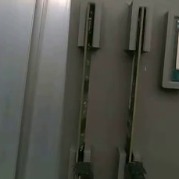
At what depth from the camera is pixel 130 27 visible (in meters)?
0.220

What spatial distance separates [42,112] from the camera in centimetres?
24.8

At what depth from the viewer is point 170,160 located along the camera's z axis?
9.63 inches

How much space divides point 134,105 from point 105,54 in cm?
4.5

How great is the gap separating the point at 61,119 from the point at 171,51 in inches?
3.95

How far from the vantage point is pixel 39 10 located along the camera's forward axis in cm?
24.1

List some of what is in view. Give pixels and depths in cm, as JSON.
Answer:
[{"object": "ram", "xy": [133, 91], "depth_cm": 23.2}]

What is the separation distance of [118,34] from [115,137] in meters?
0.080

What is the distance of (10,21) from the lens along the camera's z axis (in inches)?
9.52

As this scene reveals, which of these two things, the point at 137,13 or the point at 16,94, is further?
the point at 16,94

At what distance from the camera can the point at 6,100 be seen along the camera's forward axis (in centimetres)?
24.8

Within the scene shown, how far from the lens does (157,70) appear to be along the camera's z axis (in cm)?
23.7

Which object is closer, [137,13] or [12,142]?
[137,13]

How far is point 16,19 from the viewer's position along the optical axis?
24.2cm

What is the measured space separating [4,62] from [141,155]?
0.428ft

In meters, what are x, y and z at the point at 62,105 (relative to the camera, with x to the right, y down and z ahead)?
(-0.021, 0.013, 0.246)

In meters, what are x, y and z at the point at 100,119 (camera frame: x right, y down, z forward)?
(0.009, 0.023, 0.242)
